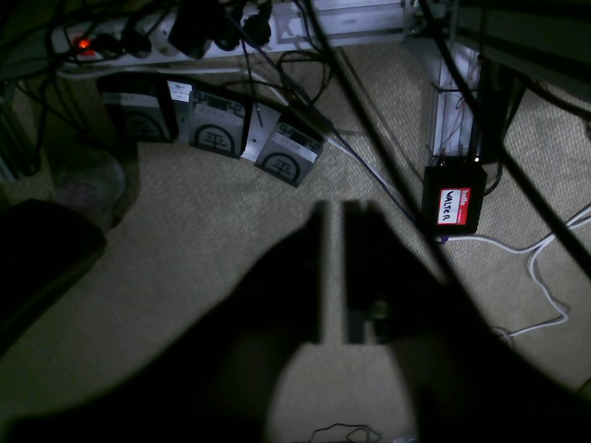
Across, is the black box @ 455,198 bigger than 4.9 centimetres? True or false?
true

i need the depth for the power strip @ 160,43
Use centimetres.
42.0 centimetres

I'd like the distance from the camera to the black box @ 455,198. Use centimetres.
58.5 centimetres

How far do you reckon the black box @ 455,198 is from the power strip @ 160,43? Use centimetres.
49.2 centimetres

